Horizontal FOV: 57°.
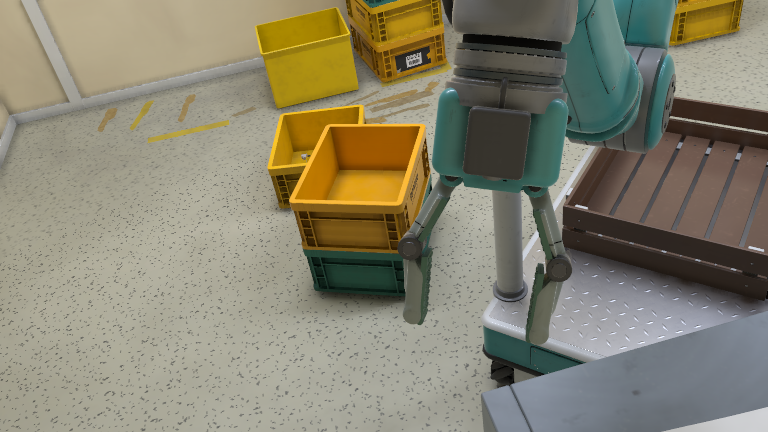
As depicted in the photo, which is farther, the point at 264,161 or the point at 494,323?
the point at 264,161

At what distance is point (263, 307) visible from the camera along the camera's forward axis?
1.929 metres

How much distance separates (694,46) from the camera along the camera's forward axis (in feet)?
8.862

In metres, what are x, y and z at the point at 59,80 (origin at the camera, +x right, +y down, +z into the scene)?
(-1.348, -0.563, 2.922)

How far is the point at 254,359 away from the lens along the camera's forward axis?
1.789 m

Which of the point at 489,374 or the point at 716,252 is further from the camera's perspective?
the point at 489,374

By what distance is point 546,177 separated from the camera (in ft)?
1.268

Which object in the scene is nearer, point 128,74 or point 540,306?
point 540,306

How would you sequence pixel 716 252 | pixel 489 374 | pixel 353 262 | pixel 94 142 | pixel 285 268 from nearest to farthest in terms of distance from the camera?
pixel 716 252 < pixel 489 374 < pixel 353 262 < pixel 285 268 < pixel 94 142

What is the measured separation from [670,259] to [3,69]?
8.636 feet

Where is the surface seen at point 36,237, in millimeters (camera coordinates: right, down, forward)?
(-1151, 71, 2330)

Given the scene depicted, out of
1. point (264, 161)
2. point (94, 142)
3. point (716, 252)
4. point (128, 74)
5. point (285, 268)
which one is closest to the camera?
point (716, 252)

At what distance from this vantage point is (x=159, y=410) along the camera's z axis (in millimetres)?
1705

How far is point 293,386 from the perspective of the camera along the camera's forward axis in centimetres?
170.5

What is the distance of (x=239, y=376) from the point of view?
1752 mm

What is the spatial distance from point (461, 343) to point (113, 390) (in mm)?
883

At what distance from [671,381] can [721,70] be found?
2.344 metres

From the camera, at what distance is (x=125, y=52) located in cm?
291.6

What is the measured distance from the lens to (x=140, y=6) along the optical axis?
2821 mm

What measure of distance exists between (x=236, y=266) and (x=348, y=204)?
540 mm

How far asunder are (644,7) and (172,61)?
259.4 centimetres

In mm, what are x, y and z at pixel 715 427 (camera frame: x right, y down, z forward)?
(232, 148, 492)

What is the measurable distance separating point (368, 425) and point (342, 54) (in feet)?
5.087
